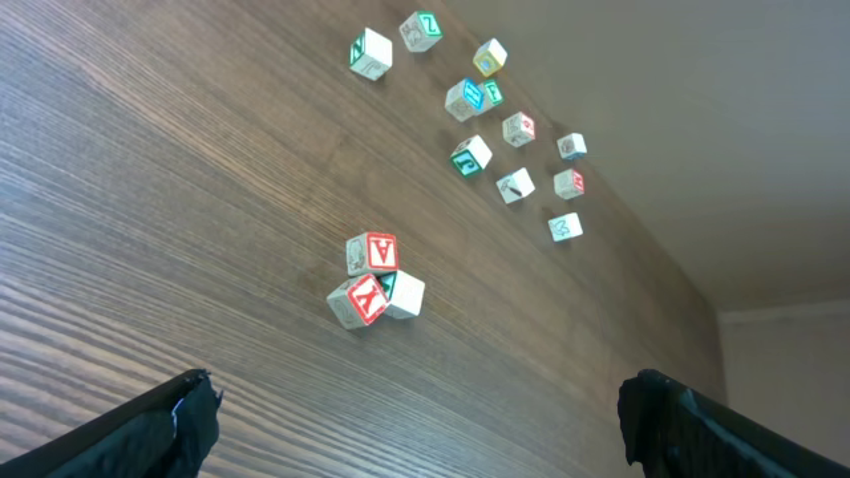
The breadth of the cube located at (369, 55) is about 1.6 inches.
